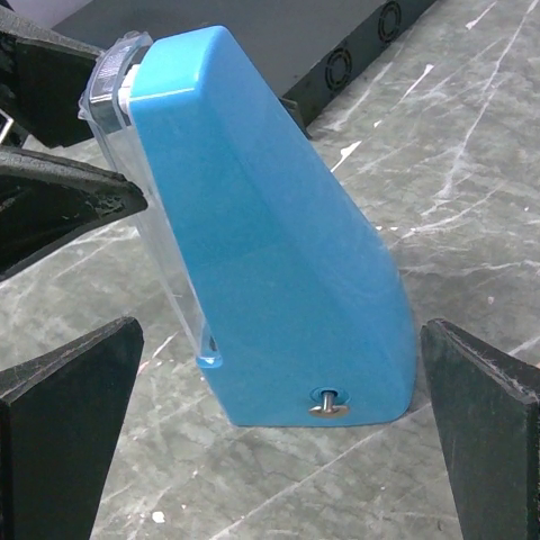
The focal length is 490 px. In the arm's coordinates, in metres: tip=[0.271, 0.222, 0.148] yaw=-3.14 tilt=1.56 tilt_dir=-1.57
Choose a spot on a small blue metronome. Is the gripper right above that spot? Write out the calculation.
Small blue metronome: at (286, 249)
Going straight down, the gripper lands at: (362, 468)
Offset right in the picture ≈ -0.001 m
Offset up in the picture ≈ 0.037 m
Picture right, in the arm's axes = (cos(yaw), sin(yaw)) = (cos(-3.14), sin(-3.14)) = (-1.000, -0.002)
Picture up, in the arm's axes = (-sin(yaw), cos(yaw)) = (0.002, -1.000)
Move = offset right × picture right + offset up × picture up = -0.001 × (-1.000, -0.002) + 0.037 × (0.002, -1.000) = (0.001, -0.037) m
New position = tip + move = (0.271, 0.222) + (0.001, -0.037) = (0.272, 0.185) m
Length of the move = √(0.001² + (-0.037)²) = 0.037 m
Lined up (within 0.02 m)? 0.037 ≥ 0.02, so no
